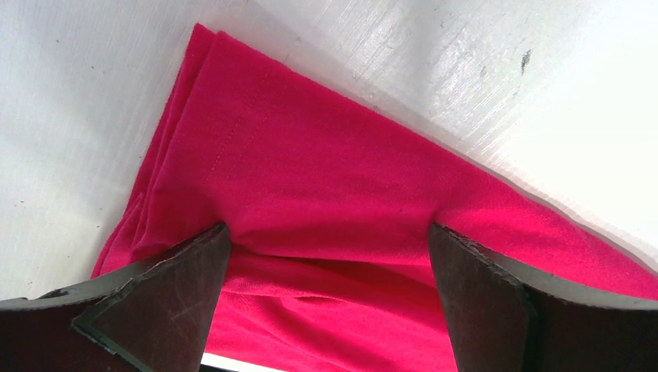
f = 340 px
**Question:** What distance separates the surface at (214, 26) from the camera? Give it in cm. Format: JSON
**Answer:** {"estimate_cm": 9.3}

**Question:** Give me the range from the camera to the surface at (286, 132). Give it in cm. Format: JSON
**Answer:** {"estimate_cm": 11.0}

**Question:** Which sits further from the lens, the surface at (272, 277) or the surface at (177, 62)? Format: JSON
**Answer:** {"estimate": "surface at (272, 277)"}

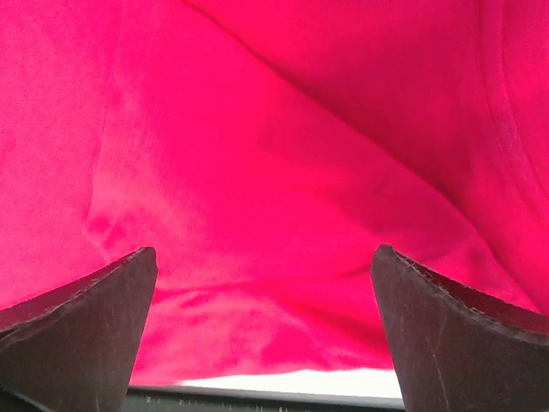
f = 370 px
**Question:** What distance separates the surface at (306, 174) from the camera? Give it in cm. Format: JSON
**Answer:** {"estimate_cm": 17.5}

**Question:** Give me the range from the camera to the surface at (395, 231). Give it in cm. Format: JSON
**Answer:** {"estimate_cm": 17.1}

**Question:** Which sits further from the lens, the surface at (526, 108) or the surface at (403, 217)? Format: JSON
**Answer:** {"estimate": "surface at (403, 217)"}

